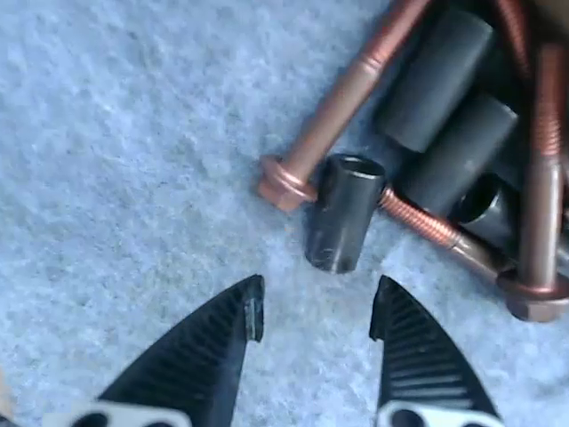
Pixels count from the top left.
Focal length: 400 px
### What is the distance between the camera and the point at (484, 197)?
~12.0 cm

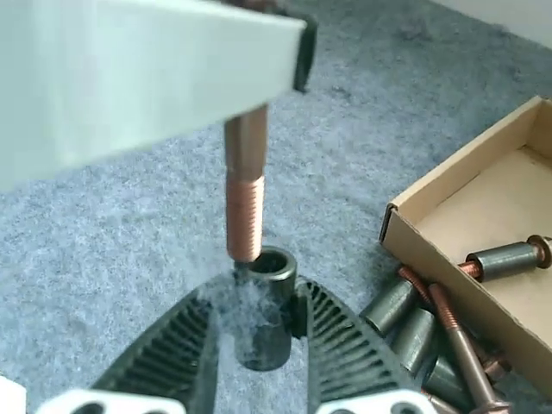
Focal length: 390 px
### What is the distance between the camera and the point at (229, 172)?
~9.2 cm

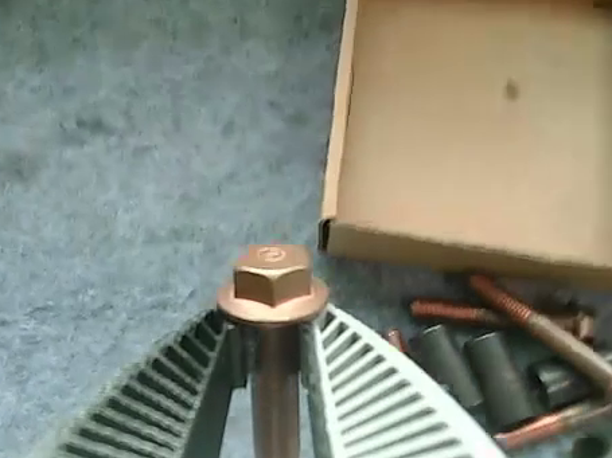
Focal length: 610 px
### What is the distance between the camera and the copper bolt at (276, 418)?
~12.2 cm

